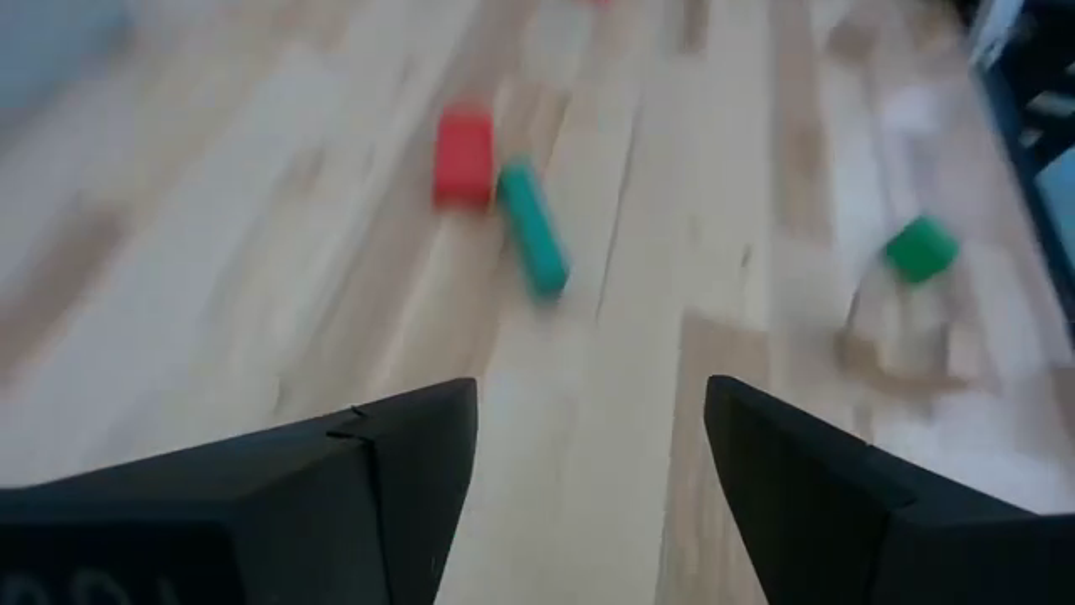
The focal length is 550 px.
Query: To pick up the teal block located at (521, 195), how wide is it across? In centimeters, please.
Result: 2.1cm
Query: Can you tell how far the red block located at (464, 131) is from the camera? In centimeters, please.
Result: 30.3cm
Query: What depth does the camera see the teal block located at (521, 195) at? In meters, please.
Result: 0.273m
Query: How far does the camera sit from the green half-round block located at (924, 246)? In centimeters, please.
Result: 30.5cm
